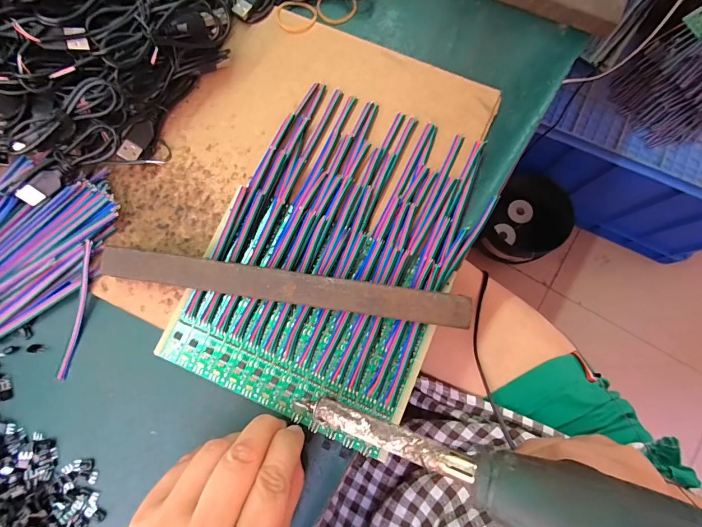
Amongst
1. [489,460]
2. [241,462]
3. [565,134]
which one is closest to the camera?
[489,460]

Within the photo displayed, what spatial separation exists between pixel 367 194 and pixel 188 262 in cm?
12.7

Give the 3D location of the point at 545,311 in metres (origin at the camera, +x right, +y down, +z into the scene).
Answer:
(0.547, 0.136, 0.997)

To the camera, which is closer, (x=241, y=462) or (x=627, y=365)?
(x=241, y=462)

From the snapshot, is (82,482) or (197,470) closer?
(197,470)

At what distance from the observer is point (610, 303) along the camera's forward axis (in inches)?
39.42

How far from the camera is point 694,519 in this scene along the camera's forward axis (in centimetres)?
13.4

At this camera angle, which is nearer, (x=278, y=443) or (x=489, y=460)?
(x=489, y=460)

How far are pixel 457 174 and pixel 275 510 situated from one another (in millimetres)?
231

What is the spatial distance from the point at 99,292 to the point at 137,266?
4.4 cm

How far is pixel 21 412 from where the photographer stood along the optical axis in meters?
0.239

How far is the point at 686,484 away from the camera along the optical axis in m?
0.325

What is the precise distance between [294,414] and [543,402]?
0.845 feet

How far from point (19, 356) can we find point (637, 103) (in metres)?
1.044

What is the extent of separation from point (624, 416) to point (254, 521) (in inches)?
14.72

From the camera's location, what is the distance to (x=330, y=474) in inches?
8.89

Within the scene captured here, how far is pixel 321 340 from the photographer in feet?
0.776

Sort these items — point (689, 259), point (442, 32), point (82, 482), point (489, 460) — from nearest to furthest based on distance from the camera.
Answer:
point (489, 460) < point (82, 482) < point (442, 32) < point (689, 259)

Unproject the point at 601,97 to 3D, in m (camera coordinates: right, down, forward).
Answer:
(0.528, -0.350, 0.749)

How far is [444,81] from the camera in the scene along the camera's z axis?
0.880 ft

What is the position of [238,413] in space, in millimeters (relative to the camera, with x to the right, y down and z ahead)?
(-74, 99, 234)

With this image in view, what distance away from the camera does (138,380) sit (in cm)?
23.9

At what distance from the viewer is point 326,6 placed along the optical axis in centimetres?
29.2
